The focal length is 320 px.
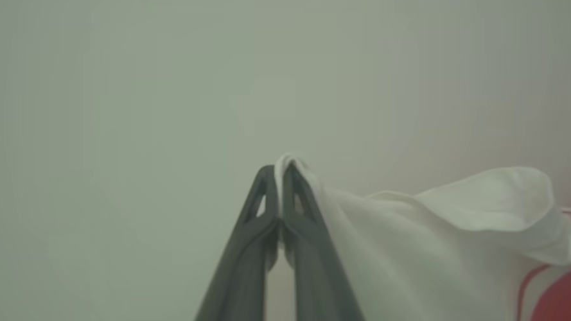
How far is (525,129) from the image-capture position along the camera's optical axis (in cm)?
24.2

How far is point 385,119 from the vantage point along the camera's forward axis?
237 mm

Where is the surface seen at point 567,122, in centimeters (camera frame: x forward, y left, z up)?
(24.3, -23.0, 3.1)

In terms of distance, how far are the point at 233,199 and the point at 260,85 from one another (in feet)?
0.282

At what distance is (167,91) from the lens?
0.229 meters

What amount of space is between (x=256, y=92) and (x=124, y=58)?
0.101 m

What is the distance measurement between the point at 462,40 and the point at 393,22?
5.7 centimetres

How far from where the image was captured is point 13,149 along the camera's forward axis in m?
0.226

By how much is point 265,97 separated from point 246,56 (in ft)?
0.110

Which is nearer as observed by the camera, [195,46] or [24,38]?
[195,46]

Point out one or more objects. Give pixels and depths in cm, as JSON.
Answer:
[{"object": "plain pale wall", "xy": [77, 91], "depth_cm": 23.6}]

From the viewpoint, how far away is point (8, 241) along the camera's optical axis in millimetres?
227

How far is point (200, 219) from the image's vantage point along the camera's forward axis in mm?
233

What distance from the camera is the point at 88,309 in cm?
23.2

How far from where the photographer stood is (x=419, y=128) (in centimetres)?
23.8

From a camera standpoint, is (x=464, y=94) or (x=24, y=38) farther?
(x=24, y=38)

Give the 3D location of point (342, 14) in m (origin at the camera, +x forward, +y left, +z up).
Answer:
(0.234, -0.044, 0.111)
